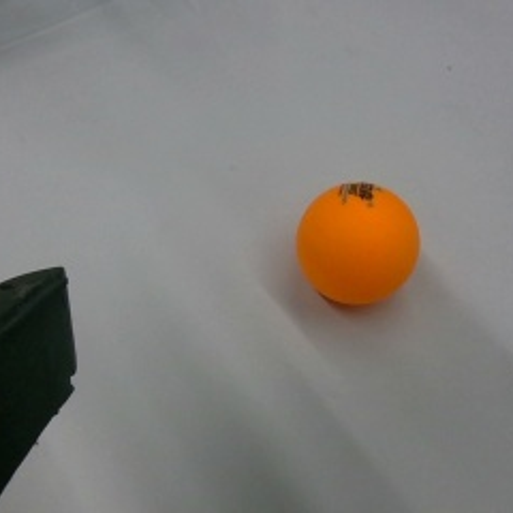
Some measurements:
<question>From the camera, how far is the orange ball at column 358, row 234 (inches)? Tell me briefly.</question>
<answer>Measured from the camera, the orange ball at column 358, row 234 is 5.3 in away.</answer>
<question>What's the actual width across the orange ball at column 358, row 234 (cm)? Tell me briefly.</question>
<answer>Width-wise, the orange ball at column 358, row 234 comes in at 3.8 cm.</answer>
